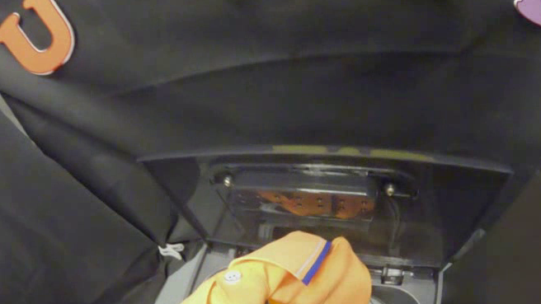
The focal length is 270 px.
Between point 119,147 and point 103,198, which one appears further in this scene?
point 103,198

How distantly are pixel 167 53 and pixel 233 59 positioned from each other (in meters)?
0.138

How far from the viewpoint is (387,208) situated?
0.745 ft

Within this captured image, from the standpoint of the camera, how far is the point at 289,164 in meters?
0.226

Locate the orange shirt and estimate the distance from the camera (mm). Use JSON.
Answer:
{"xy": [291, 287], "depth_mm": 125}

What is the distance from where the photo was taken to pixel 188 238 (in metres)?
1.157

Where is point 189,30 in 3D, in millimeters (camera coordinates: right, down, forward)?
(-144, -271, 433)

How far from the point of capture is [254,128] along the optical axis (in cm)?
63.3

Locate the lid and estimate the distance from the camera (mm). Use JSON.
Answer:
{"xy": [315, 205], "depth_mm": 242}

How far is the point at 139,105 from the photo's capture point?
1.975ft

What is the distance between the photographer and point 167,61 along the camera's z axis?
0.495 meters

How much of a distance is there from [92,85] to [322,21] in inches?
21.65

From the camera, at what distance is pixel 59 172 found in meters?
0.712

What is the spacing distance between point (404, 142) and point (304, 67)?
318 millimetres

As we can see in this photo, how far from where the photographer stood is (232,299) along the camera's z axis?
0.368 feet

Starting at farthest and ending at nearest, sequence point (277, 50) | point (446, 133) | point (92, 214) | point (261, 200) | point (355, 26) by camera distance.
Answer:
point (92, 214)
point (446, 133)
point (277, 50)
point (355, 26)
point (261, 200)

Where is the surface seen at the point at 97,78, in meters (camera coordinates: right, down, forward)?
(-0.411, -0.231, 0.529)

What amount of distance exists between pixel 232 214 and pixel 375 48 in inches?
15.87

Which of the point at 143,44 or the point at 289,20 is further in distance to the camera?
the point at 143,44
